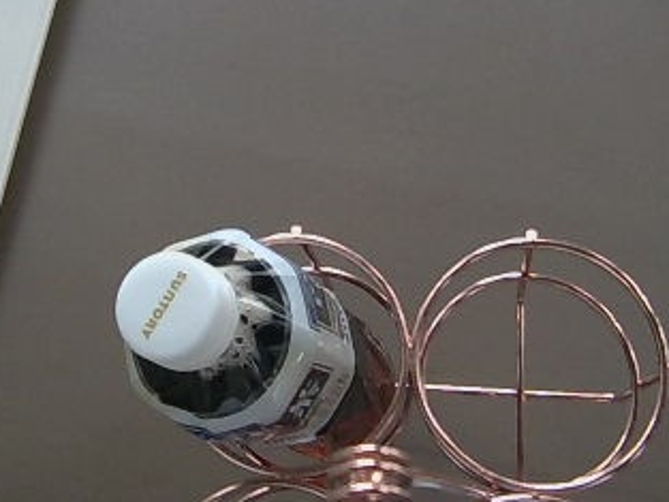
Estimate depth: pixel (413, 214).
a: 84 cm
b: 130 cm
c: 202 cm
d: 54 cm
d: 54 cm
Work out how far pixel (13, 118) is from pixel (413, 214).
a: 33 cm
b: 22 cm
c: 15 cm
b: 22 cm
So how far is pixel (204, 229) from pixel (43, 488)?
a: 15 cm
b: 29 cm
a: 15 cm
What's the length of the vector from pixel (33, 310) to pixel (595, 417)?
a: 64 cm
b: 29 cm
b: 29 cm
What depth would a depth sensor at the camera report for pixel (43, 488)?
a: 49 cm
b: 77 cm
a: 49 cm
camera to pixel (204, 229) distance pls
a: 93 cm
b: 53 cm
b: 53 cm
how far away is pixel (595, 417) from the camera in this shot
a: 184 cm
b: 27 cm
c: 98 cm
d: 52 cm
d: 52 cm
